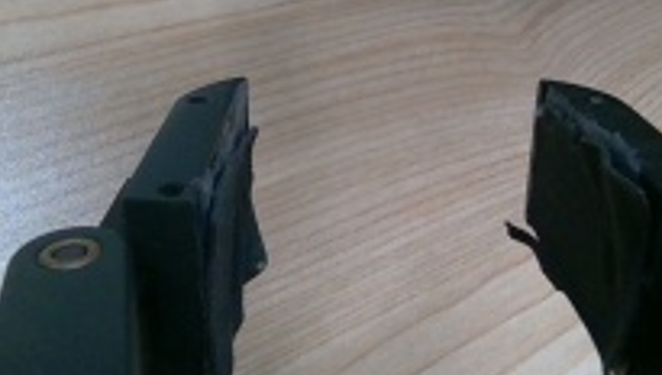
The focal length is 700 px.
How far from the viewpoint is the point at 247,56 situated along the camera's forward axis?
6.07 inches

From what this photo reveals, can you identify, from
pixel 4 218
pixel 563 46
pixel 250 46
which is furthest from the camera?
pixel 563 46

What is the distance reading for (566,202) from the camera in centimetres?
9.4

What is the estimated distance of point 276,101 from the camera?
6.08 inches

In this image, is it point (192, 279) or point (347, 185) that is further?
point (347, 185)

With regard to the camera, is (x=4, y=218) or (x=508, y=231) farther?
(x=508, y=231)

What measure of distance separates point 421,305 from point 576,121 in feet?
0.242

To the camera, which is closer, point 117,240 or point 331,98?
point 117,240

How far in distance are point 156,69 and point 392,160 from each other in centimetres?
5.6

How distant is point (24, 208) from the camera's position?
0.130 meters

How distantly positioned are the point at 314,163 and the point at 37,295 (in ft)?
0.305

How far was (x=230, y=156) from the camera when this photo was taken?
3.57 inches

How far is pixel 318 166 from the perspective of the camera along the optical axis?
154mm

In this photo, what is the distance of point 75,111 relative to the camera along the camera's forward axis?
5.42 inches

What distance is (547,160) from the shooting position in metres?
0.099

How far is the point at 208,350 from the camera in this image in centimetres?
8.0

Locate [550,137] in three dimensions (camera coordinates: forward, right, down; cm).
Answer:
(9.8, 3.1, -0.7)

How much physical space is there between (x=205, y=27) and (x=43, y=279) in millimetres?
95

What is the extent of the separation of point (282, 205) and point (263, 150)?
0.012m

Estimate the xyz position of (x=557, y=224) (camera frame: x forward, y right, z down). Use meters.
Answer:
(0.098, 0.031, 0.005)

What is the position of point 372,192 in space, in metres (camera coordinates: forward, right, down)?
(0.158, 0.009, 0.001)

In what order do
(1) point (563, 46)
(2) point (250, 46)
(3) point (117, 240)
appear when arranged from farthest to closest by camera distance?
(1) point (563, 46) > (2) point (250, 46) > (3) point (117, 240)

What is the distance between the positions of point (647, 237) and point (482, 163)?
97 millimetres
